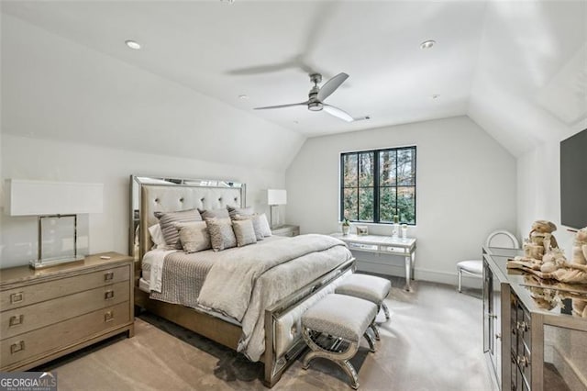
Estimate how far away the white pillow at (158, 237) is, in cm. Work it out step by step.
Edges: (153, 225), (161, 248)
True size ≈ 32.2 cm
Size in the image = sqrt((161 - 153)^2 + (248 - 225)^2) = 24 px
Focal length ≈ 260 px
Distance = focal length * true size / size in the image = 260 * 32.2 / 24 = 348.8 cm
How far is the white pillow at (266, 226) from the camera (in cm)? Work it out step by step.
Edges: (260, 214), (268, 237)
True size ≈ 37.3 cm
Size in the image = sqrt((268 - 260)^2 + (237 - 214)^2) = 24 px
Distance = focal length * true size / size in the image = 260 * 37.3 / 24 = 404.1 cm
